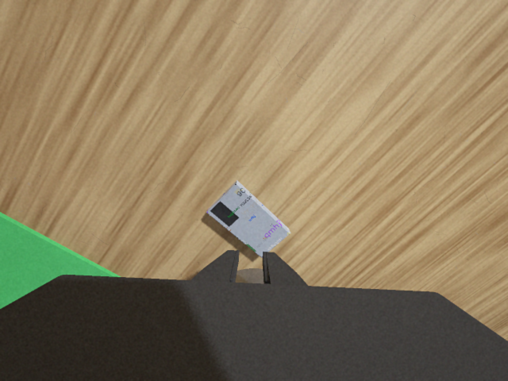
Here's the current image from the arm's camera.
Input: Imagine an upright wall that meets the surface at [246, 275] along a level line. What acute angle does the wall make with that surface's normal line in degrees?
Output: 70°
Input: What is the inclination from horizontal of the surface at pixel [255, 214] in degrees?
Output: 0°
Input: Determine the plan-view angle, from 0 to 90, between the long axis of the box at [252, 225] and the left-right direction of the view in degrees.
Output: 45°
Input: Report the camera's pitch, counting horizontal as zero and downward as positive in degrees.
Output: 71°
